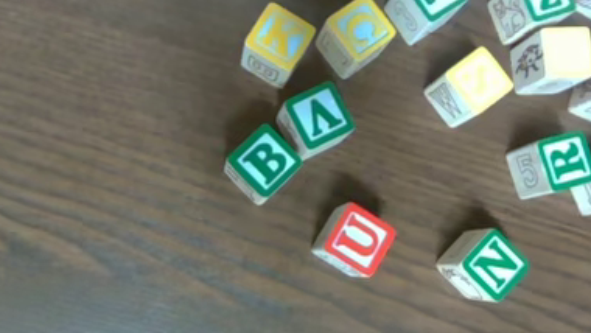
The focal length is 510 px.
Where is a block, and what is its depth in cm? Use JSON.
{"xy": [353, 240], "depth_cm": 26.7}
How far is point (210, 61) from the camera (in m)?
0.304
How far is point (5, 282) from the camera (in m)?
0.282
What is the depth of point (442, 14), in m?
0.284
